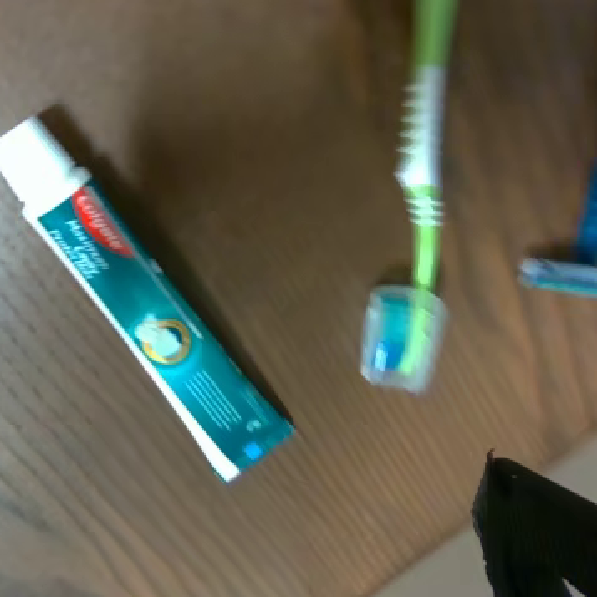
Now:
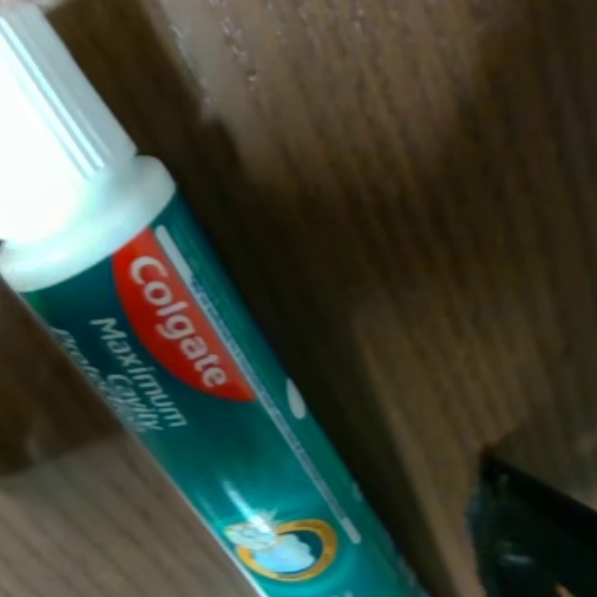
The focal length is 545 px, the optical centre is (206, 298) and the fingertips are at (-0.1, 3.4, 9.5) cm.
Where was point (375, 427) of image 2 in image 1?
[202, 290]
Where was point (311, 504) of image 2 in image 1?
[171, 311]
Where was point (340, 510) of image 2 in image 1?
[187, 318]
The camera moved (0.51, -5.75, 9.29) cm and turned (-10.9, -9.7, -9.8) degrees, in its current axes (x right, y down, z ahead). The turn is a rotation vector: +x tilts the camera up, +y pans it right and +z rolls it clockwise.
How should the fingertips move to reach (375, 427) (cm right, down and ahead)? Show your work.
Same point in image 1: (202, 290)
Lens distortion: small
Without the rotation = (202, 290) rotated by (10.9, 9.7, 9.8) degrees = (306, 192)
Shift in y = 192 − 427 = -235 px
Pixels from centre = 192 − 298 = -106 px
Depth = (focal length × move down − pixels from centre × move ahead) ÷ shift = (545 × (-5.75) − (-106) × 9.29) ÷ (-235) = (-3133.75 − (-984.74)) ÷ (-235) = -2149.01 ÷ (-235) = 9.1 cm
Right of the camera = (x − centre x) × depth ÷ focal length = (375 − 206) × 9.1 ÷ 545 = 2.8 cm
Down from the camera = (y − centre y) × depth ÷ focal length = (427 − 298) × 9.1 ÷ 545 = 2.2 cm
Offset = (right, down, depth) − fingertips = (2.8, 2.2, 9.1) − (-0.1, 3.4, 9.5) = (2.9, -1.2, -0.4) cm
Between the fingers? maybe
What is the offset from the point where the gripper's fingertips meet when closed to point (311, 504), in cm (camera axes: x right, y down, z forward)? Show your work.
Same point in image 1: (171, 311)
Lens distortion: small
Without the rotation = (171, 311) rotated by (10.9, 9.7, 9.8) degrees = (271, 208)
Shift in y = 208 − 504 = -296 px
Pixels from centre = 208 − 298 = -90 px
Depth = (focal length × move down − pixels from centre × move ahead) ÷ shift = (545 × (-5.75) − (-90) × 9.29) ÷ (-296) = (-3133.75 − (-836.1)) ÷ (-296) = -2297.65 ÷ (-296) = 7.8 cm
Right of the camera = (x − centre x) × depth ÷ focal length = (311 − 206) × 7.8 ÷ 545 = 1.5 cm
Down from the camera = (y − centre y) × depth ÷ focal length = (504 − 298) × 7.8 ÷ 545 = 2.9 cm
Offset = (right, down, depth) − fingertips = (1.5, 2.9, 7.8) − (-0.1, 3.4, 9.5) = (1.6, -0.5, -1.7) cm
Between the fingers? maybe
